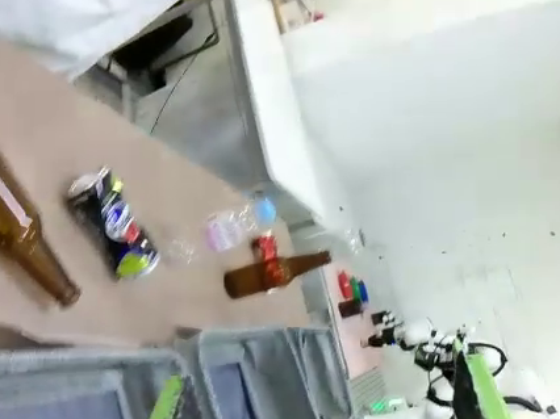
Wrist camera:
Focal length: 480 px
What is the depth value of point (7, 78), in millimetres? 456 mm, roughly.
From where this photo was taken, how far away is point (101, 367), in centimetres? Depth: 44 cm.
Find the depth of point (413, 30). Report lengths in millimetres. That's 2059 mm.
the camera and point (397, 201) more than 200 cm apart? yes
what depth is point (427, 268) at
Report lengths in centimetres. Close to 312 cm.
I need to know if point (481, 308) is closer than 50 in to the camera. no
